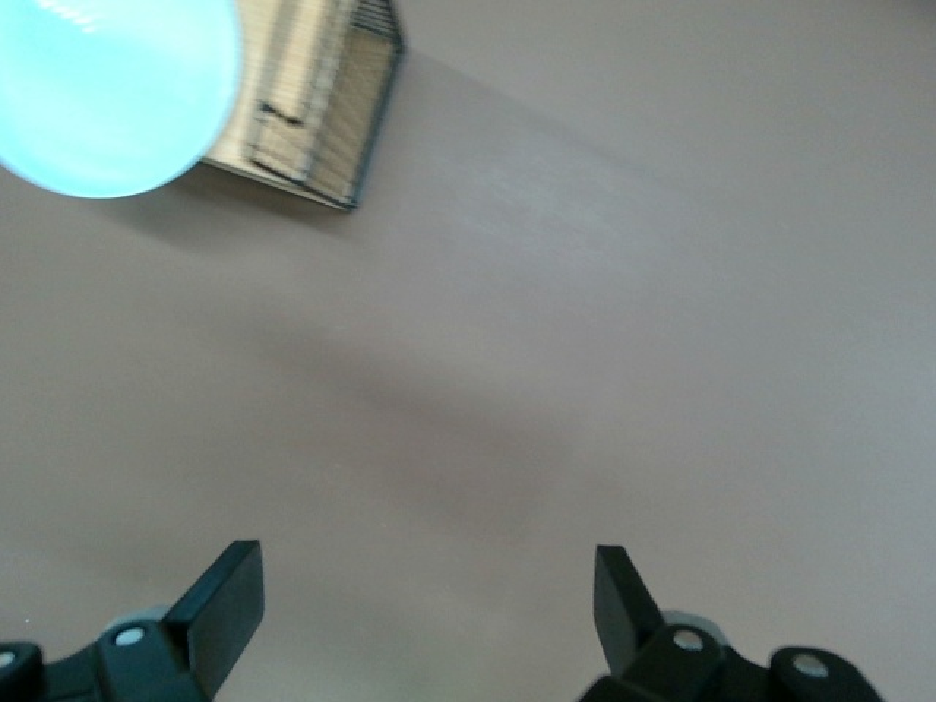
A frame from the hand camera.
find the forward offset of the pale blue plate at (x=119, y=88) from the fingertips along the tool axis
22.7 centimeters
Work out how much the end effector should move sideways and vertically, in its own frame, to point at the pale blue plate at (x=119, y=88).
left by 21.5 centimeters and up by 20.7 centimeters
